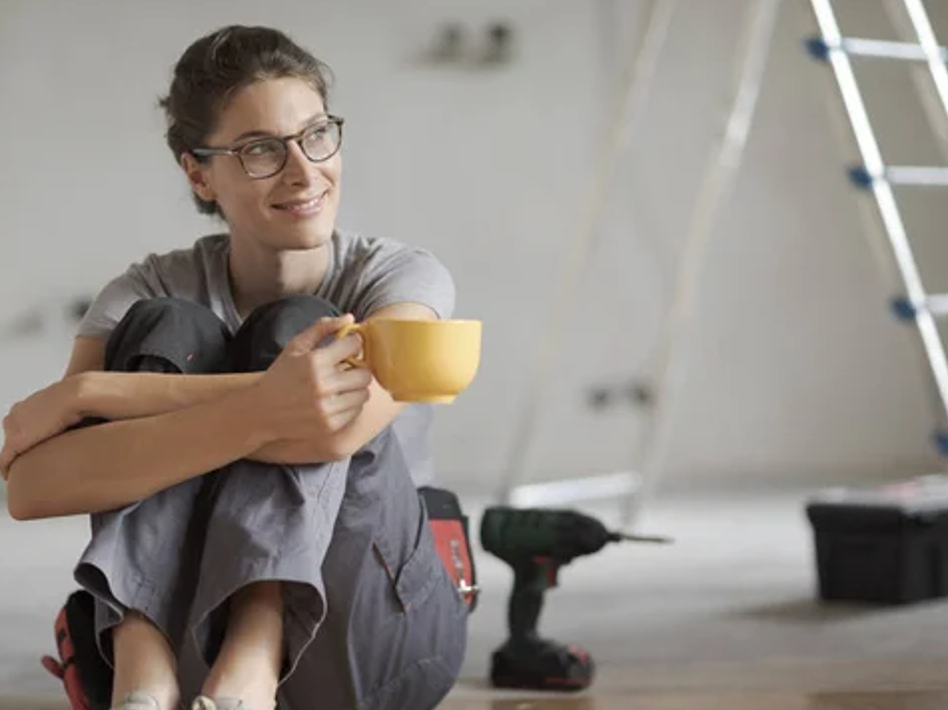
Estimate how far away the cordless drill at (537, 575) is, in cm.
248.8
